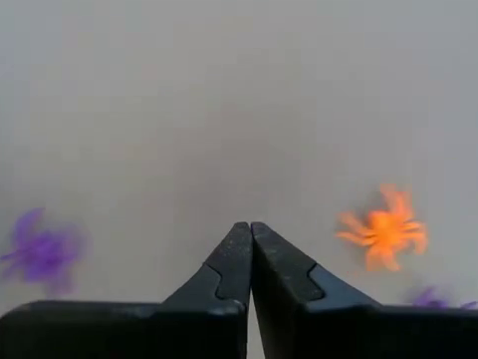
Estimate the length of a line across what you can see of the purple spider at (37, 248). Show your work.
Physical size ≈ 2.4 cm
Opposite edges: (11, 238), (74, 264)
Size in pixels = sqrt((74 - 11)^2 + (264 - 238)^2) = 68 px
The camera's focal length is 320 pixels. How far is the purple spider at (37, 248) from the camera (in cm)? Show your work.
Depth = focal length * physical size / size in pixels = 320 * 2.4 / 68 = 11.3 cm
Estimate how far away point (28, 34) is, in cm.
10.7
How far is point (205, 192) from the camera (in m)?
0.115
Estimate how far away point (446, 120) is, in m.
0.115
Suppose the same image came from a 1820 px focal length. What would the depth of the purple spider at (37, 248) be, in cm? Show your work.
Depth = focal length * physical size / size in pixels = 1820 * 2.4 / 68 = 64.2 cm
